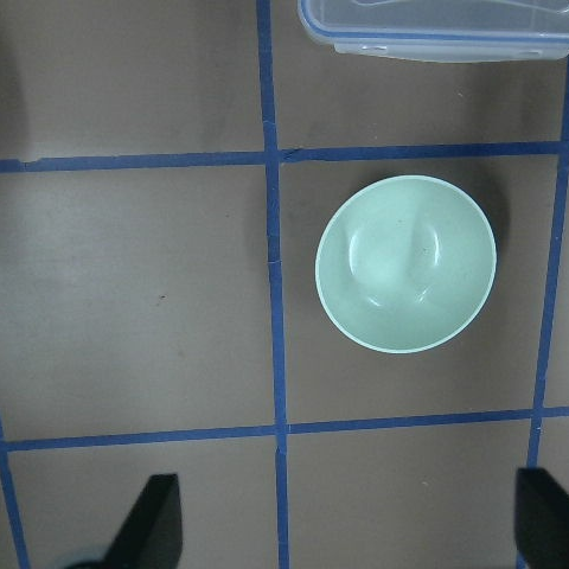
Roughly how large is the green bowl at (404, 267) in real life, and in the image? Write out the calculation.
Actual span ≈ 13.4 cm
Edges: (315, 264), (494, 264)
Span in pixels = 494 - 315 = 179 px
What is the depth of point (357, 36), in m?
0.340
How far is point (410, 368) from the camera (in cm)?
49.0
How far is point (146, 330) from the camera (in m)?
0.462
